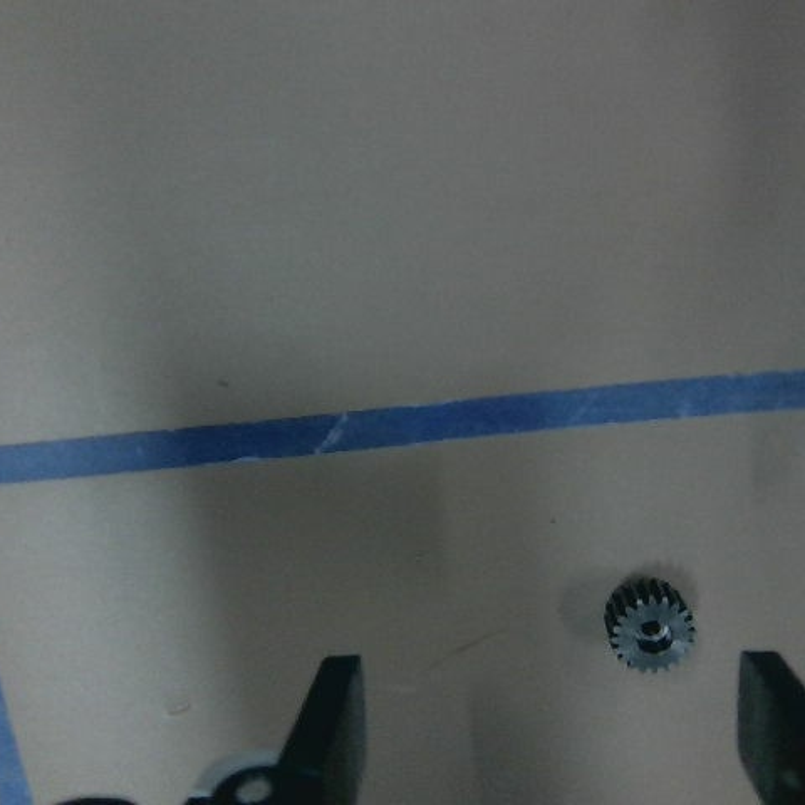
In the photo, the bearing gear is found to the right of the gripper.
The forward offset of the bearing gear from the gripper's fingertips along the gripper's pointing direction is 1.6 inches.
